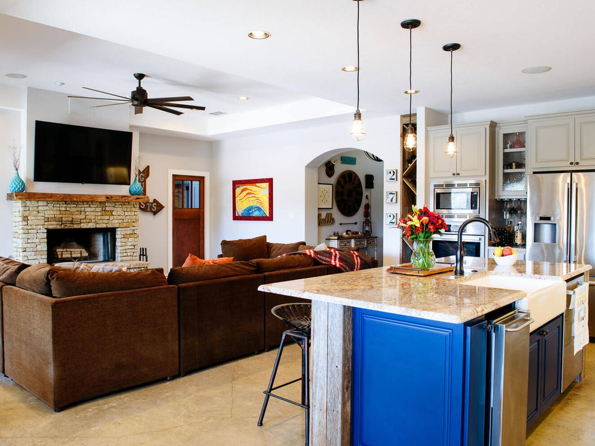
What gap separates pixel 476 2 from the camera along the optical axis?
2.91 metres

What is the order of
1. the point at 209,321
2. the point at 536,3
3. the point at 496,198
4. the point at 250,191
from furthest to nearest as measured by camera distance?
1. the point at 250,191
2. the point at 496,198
3. the point at 209,321
4. the point at 536,3

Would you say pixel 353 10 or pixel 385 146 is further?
pixel 385 146

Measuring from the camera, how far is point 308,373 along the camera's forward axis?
107 inches

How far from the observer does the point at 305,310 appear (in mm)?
3155

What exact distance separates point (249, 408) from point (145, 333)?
36.3 inches

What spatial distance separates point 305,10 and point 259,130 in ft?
16.0

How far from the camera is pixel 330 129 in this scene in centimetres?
737

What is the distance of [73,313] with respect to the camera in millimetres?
3036

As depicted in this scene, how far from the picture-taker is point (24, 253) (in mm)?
6211

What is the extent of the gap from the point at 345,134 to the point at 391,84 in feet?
7.56

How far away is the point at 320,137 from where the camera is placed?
7.51m

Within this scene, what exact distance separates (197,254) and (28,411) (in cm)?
602

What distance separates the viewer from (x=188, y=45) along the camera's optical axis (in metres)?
3.69

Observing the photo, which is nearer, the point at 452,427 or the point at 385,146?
the point at 452,427

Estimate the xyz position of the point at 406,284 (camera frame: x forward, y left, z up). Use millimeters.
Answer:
(2665, -619, -350)

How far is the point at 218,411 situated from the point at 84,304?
1114 millimetres

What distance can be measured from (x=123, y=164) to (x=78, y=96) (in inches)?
44.8

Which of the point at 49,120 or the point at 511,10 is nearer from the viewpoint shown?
the point at 511,10

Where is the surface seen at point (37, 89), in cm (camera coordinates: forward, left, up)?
(627, 346, 178)

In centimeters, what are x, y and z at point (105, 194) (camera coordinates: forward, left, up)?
(704, 286, 43)

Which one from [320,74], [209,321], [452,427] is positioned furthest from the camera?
[320,74]

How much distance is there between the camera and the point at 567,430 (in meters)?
2.79
